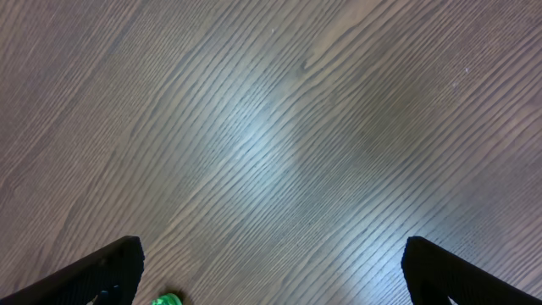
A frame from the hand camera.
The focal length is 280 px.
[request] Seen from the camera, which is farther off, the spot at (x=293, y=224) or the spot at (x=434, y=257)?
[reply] Between the spot at (x=293, y=224) and the spot at (x=434, y=257), the greater distance from the camera belongs to the spot at (x=293, y=224).
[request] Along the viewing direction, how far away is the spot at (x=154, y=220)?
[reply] Measured from the camera, the spot at (x=154, y=220) is 376mm away.
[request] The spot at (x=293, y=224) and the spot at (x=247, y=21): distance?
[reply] The direct distance between the spot at (x=293, y=224) and the spot at (x=247, y=21) works out to 257mm.
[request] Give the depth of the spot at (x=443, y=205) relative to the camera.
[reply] The spot at (x=443, y=205) sits 328mm from the camera.
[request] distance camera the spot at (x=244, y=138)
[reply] The distance between the lens and the spot at (x=244, y=138) is 348mm.
